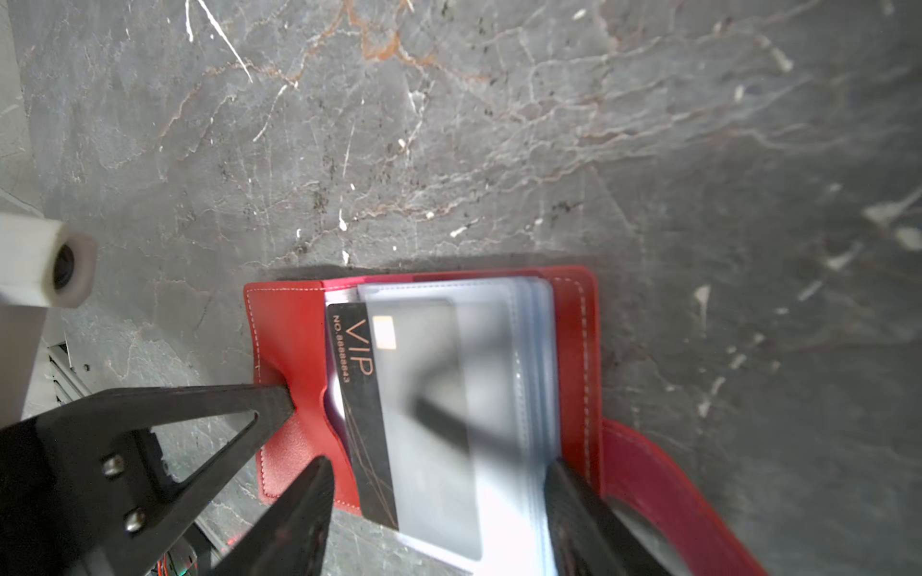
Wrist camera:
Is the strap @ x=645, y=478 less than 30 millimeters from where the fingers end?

no

